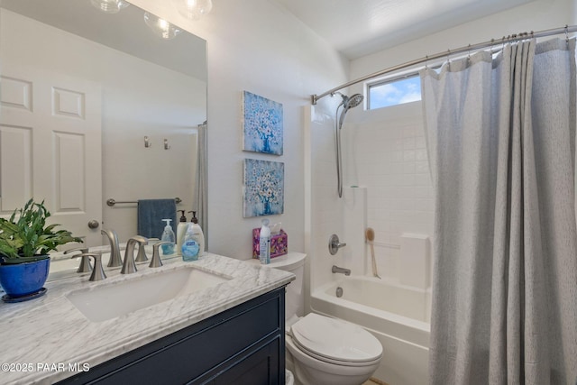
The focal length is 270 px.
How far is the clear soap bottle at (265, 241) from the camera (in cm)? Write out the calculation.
Edge pixels: (265, 219), (264, 264)
True size ≈ 27.7 cm
Size in the image = √((265 − 264)² + (264 − 219)²) = 45 px
Depth = focal length × true size ÷ size in the image = 270 × 27.7 ÷ 45 = 166.2 cm
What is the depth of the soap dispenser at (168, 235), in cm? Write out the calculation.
Edge pixels: (168, 218), (167, 255)
True size ≈ 18.7 cm
Size in the image = √((168 − 167)² + (255 − 218)²) = 37 px
Depth = focal length × true size ÷ size in the image = 270 × 18.7 ÷ 37 = 136.5 cm
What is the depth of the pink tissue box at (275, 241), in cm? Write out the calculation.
Edge pixels: (252, 243), (287, 243)
True size ≈ 23.3 cm
Size in the image = 287 − 252 = 35 px
Depth = focal length × true size ÷ size in the image = 270 × 23.3 ÷ 35 = 179.7 cm
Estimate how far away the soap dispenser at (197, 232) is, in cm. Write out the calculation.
Edge pixels: (191, 210), (203, 252)
True size ≈ 21.6 cm
Size in the image = √((203 − 191)² + (252 − 210)²) = 44 px
Depth = focal length × true size ÷ size in the image = 270 × 21.6 ÷ 44 = 132.5 cm
